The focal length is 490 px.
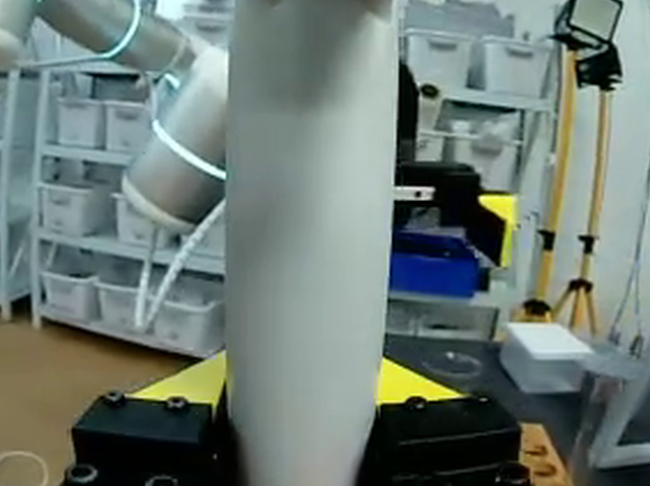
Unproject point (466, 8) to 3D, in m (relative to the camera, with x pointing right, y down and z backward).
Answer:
(0.760, -1.205, -2.256)

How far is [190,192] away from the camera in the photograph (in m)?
0.422

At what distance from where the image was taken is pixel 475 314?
2.378 metres

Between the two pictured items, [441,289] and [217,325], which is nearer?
[441,289]

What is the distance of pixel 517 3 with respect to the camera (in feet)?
7.296

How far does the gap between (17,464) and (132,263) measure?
4.539ft

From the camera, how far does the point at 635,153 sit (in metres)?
2.276

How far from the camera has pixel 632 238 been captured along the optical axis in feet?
7.710

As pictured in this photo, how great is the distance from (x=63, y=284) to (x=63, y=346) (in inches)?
12.30

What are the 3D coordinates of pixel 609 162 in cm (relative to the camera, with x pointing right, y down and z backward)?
(155.7, -39.0, -230.2)

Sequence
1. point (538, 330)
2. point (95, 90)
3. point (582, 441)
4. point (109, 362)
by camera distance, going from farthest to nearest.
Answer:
point (95, 90) > point (109, 362) > point (538, 330) > point (582, 441)

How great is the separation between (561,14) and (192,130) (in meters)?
1.746

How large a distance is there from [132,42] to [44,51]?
2029 mm

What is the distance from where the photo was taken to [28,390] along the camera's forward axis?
5.474 ft

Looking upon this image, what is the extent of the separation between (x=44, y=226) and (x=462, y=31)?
7.725 ft

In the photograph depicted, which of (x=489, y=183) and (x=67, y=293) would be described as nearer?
(x=489, y=183)

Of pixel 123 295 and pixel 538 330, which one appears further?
pixel 123 295

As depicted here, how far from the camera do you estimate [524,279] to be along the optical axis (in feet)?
7.288

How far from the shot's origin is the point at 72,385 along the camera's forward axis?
1.797 meters

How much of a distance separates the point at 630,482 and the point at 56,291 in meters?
2.398

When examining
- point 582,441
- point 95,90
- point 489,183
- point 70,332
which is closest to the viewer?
point 582,441

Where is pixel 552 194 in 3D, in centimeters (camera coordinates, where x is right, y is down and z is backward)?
(91.8, -17.3, -181.0)

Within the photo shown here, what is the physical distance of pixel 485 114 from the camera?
84.10 inches
